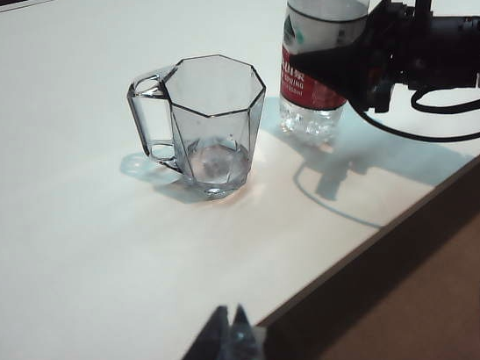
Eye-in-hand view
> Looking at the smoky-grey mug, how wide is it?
The estimated width of the smoky-grey mug is 4.2 inches.
